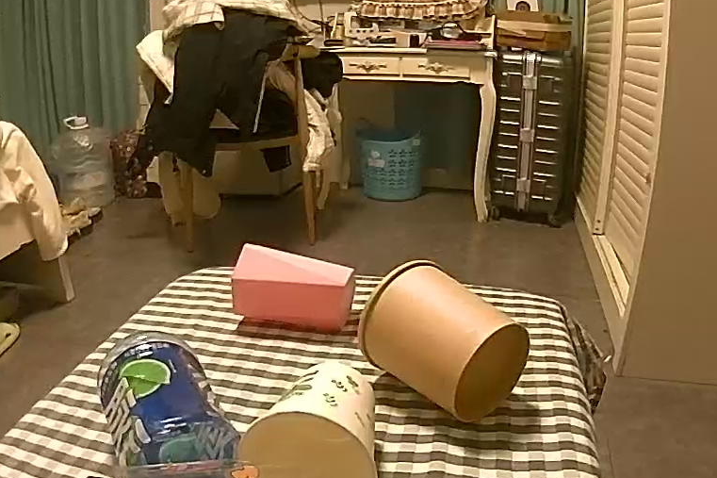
A curtain drawn sideways across the camera's view hides the brown paper cup at (424, 328) sooner than the white paper cup at (309, 448). Was it drawn from the left or right?
right

To wedge a folded napkin into the gap between the brown paper cup at (424, 328) and the white paper cup at (309, 448), which side of the brown paper cup at (424, 328) should it go against, from the camera's view: right or left?
left

Suppose you tipped the photo onto its side so its top edge faced right. Which of the white paper cup at (309, 448) or the brown paper cup at (424, 328) would sit nearer the left edge?
the white paper cup

